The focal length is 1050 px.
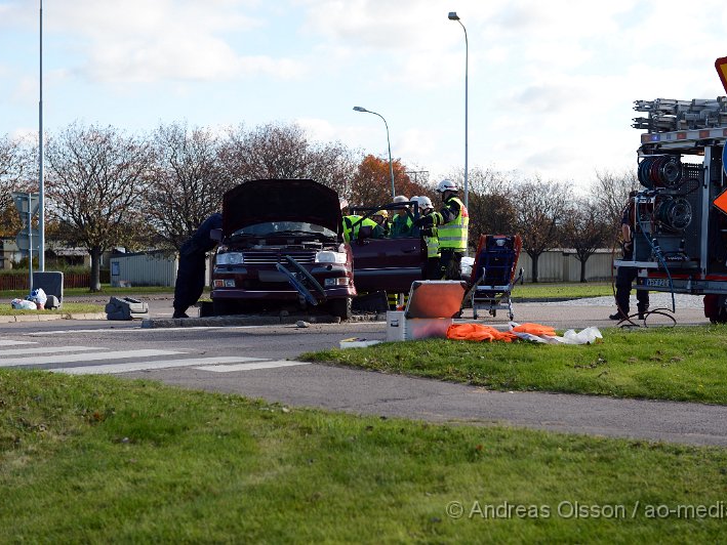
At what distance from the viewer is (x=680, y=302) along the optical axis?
2515 centimetres

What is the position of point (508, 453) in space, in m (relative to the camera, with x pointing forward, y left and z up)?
(5.69, -0.79, -0.99)

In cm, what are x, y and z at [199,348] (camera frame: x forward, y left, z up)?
(1245, 195, -91)

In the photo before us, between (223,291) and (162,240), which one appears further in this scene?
(162,240)

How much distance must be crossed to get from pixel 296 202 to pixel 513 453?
1237 cm

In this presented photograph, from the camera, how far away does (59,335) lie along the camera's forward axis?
48.1 ft

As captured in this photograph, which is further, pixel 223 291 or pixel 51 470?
pixel 223 291

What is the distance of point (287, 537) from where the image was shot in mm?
4556

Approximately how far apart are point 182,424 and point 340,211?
11682mm

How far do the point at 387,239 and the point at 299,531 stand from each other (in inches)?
573

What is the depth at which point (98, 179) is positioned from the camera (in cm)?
5262

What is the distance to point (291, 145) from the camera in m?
55.6

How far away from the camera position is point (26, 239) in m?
26.2

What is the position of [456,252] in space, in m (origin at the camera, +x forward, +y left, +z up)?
(18.62, -1.66, 0.36)

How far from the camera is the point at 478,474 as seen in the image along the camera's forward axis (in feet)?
17.3

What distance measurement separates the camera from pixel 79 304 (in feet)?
94.6

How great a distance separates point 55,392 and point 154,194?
4609 centimetres

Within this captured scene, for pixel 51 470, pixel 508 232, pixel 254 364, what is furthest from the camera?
pixel 508 232

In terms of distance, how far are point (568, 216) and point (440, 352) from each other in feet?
220

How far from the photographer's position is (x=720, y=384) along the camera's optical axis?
8828mm

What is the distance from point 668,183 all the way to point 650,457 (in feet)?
35.7

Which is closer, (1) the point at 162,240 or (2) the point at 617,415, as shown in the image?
(2) the point at 617,415

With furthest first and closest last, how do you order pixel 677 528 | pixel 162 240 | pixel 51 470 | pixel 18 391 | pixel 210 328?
pixel 162 240 → pixel 210 328 → pixel 18 391 → pixel 51 470 → pixel 677 528
